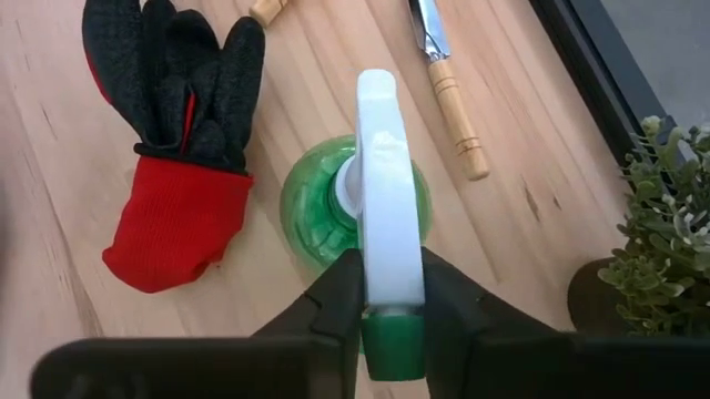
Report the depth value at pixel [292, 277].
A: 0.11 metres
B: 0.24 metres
B
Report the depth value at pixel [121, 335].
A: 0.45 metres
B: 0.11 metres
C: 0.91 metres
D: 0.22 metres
D
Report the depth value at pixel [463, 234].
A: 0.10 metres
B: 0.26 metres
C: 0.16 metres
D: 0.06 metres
B
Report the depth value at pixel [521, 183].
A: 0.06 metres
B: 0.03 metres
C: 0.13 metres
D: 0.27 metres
D
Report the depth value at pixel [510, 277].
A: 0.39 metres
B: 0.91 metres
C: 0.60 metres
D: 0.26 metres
D
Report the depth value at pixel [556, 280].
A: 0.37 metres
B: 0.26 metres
B
